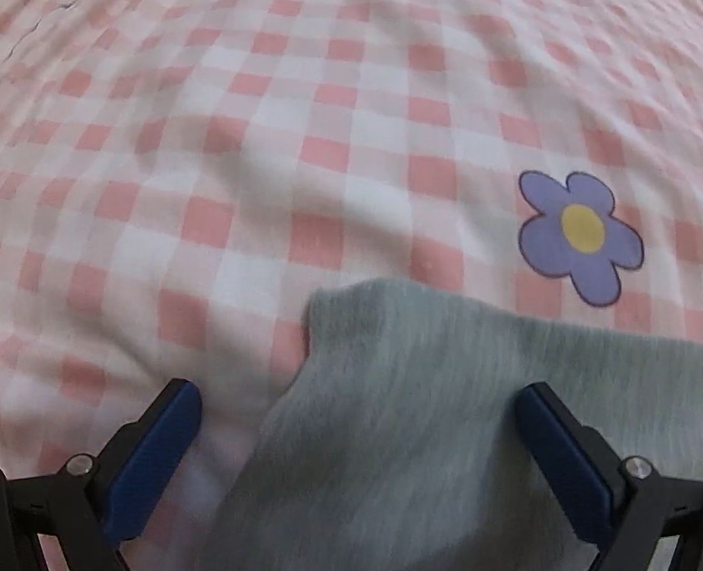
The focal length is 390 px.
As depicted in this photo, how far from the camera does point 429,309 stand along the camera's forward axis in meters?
0.105

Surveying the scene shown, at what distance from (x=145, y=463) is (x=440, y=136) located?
0.136 metres

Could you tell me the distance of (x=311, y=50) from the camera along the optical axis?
14.7cm

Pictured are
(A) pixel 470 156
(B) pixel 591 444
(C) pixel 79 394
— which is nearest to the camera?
(B) pixel 591 444

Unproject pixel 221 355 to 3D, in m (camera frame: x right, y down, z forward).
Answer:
(-0.036, 0.020, 0.102)

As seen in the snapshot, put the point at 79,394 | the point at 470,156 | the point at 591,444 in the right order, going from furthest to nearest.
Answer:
the point at 470,156
the point at 79,394
the point at 591,444

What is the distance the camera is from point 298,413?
0.316 feet

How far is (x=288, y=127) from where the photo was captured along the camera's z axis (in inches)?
5.13

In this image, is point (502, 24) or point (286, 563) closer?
point (286, 563)

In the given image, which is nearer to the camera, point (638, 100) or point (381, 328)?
point (381, 328)

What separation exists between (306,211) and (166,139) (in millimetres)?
69

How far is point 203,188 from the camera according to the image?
0.121m

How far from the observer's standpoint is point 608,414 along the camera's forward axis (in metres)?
0.093

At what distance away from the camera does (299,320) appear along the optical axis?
0.106 meters

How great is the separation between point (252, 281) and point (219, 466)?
0.177 ft

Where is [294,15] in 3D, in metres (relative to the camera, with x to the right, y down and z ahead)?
(-0.029, -0.137, 0.158)

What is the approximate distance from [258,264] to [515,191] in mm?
88

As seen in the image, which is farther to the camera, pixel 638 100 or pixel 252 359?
pixel 638 100

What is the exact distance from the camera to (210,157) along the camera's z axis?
0.126m

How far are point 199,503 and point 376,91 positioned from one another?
15.4 cm

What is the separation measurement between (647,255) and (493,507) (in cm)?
10.3

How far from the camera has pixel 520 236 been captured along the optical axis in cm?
11.4

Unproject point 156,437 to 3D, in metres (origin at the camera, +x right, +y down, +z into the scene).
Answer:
(-0.046, 0.036, 0.077)
